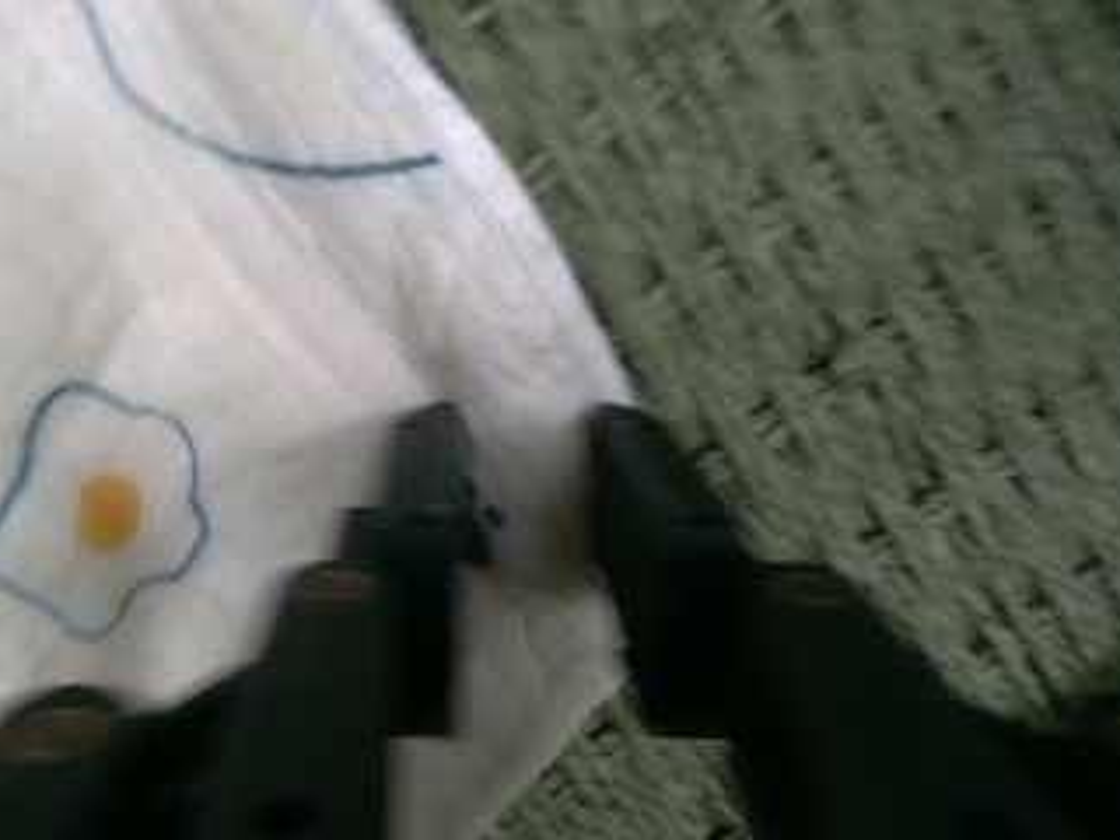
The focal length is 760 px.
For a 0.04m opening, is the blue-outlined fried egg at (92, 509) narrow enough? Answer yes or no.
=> Yes.
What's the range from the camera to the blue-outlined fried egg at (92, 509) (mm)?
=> It's 98mm away.
